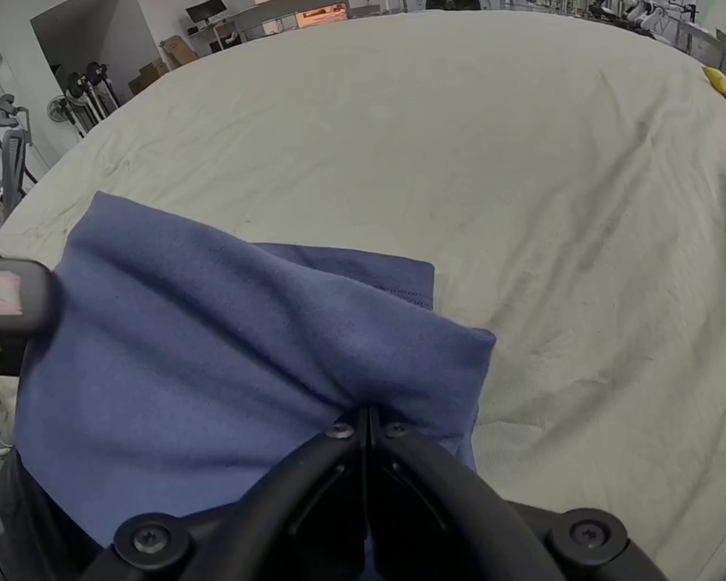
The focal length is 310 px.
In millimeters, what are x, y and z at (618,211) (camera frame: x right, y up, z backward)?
(147, 44, -134)

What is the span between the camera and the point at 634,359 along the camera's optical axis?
0.10 metres

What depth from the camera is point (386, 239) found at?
15.4 cm

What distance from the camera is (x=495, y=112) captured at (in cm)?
21.1

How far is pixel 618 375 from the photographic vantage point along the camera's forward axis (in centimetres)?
9.5

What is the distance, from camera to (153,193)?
245mm

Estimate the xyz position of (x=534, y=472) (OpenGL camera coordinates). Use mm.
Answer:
(59, -65, -86)

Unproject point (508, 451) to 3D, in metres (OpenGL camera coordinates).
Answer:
(0.051, -0.058, -0.094)

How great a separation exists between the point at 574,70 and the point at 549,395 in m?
0.39

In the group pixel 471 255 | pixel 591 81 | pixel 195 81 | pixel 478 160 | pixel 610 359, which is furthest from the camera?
pixel 195 81

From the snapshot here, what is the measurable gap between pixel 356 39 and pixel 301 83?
0.806 ft

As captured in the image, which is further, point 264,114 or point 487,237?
point 264,114

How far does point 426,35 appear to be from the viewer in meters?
0.40

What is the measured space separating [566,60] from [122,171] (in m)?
0.61

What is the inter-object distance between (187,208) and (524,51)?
0.46 meters

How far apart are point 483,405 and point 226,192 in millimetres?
214

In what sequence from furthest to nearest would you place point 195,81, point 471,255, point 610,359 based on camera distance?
point 195,81 > point 471,255 > point 610,359

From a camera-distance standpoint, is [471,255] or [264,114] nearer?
[471,255]

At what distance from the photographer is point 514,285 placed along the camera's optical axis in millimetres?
126

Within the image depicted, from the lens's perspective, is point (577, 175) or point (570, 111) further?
point (570, 111)

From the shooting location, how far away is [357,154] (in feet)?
0.67

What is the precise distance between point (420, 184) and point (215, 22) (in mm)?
6624

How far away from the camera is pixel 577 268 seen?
0.12 meters
